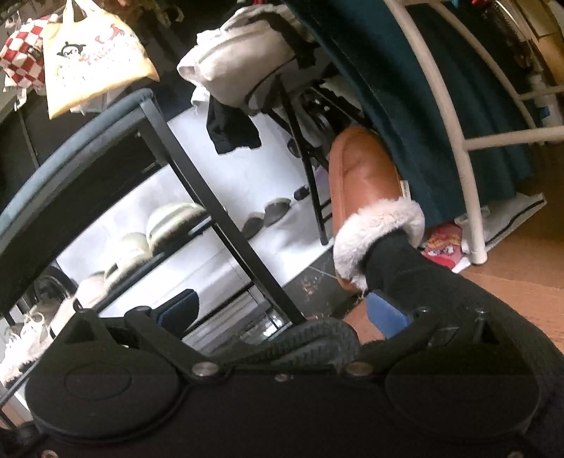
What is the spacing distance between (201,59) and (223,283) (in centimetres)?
88.1

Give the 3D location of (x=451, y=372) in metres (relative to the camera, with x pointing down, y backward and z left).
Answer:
(0.033, -0.046, -0.040)

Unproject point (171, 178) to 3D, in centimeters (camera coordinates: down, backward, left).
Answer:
(-35.4, -160.6, 74.9)

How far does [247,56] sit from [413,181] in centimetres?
31.2

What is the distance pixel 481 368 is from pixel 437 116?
37.0 cm

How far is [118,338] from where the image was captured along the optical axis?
7.3 centimetres

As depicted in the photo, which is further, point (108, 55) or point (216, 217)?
point (108, 55)

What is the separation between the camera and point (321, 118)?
50.85 inches

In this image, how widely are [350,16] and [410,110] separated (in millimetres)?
172

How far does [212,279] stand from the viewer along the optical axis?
1.21 metres

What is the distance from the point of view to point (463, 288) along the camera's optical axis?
0.652 feet

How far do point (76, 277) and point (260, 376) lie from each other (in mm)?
2020

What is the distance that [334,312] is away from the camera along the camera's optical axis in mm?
439

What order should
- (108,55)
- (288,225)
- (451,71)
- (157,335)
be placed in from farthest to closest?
(288,225) → (108,55) → (451,71) → (157,335)

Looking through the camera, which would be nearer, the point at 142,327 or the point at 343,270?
the point at 142,327

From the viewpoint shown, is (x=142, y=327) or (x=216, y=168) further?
(x=216, y=168)

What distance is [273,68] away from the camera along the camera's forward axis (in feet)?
1.22

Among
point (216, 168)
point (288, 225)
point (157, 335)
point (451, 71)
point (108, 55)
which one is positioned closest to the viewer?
point (157, 335)

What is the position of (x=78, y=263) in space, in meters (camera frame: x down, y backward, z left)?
(0.223, -1.426, 1.452)

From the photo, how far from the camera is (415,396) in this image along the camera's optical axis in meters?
0.04

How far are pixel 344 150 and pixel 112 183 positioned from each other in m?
0.45

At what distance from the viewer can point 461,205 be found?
34.6 cm

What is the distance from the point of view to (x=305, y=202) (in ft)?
4.81
